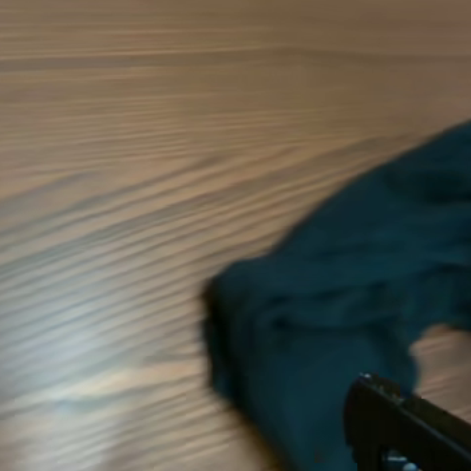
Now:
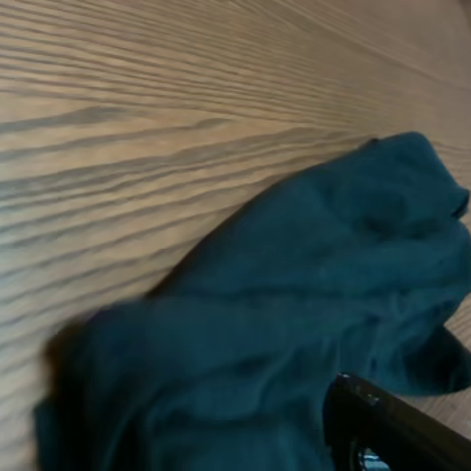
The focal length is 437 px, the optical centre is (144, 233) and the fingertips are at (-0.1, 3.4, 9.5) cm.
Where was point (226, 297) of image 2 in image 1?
[307, 258]
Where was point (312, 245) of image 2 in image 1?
[374, 218]
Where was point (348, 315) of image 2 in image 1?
[413, 263]
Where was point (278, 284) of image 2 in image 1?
[344, 246]
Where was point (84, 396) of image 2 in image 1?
[226, 314]
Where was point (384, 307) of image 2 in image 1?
[449, 255]
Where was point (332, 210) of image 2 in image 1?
[394, 191]
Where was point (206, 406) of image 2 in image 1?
[301, 318]
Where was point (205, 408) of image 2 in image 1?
[300, 319]
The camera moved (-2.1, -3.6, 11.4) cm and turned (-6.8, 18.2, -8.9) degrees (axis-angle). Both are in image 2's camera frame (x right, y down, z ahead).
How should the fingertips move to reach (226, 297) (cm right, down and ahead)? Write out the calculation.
In image 1: (307, 258)
Lens distortion: small
Without the rotation = (307, 258) rotated by (6.8, -18.2, 8.9) degrees = (160, 219)
Disparity in y = 219 − 297 = -78 px
Pixels from centre = 219 − 233 = -14 px
Depth = (focal length × move down − pixels from centre × move ahead) ÷ disparity = (437 × (-3.6) − (-14) × 11.4) ÷ (-78) = (-1573.2 − (-159.6)) ÷ (-78) = -1413.6 ÷ (-78) = 18.1 cm
Right of the camera = (x − centre x) × depth ÷ focal length = (226 − 144) × 18.1 ÷ 437 = 3.4 cm
Down from the camera = (y − centre y) × depth ÷ focal length = (297 − 233) × 18.1 ÷ 437 = 2.7 cm
Offset = (right, down, depth) − fingertips = (3.4, 2.7, 18.1) − (-0.1, 3.4, 9.5) = (3.5, -0.7, 8.6) cm
Between the fingers? no
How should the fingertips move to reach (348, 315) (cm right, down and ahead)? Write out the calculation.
In image 1: (413, 263)
Lens distortion: small
Without the rotation = (413, 263) rotated by (6.8, -18.2, 8.9) degrees = (245, 236)
Disparity in x = 245 − 348 = -103 px
Pixels from centre = 245 − 144 = 101 px
Depth = (focal length × move right − pixels from centre × move ahead) ÷ disparity = (437 × (-2.1) − 101 × 11.4) ÷ (-103) = (-917.7 − 1151.4) ÷ (-103) = -2069.1 ÷ (-103) = 20.1 cm
Right of the camera = (x − centre x) × depth ÷ focal length = (348 − 144) × 20.1 ÷ 437 = 9.4 cm
Down from the camera = (y − centre y) × depth ÷ focal length = (315 − 233) × 20.1 ÷ 437 = 3.8 cm
Offset = (right, down, depth) − fingertips = (9.4, 3.8, 20.1) − (-0.1, 3.4, 9.5) = (9.5, 0.4, 10.6) cm
Between the fingers? no
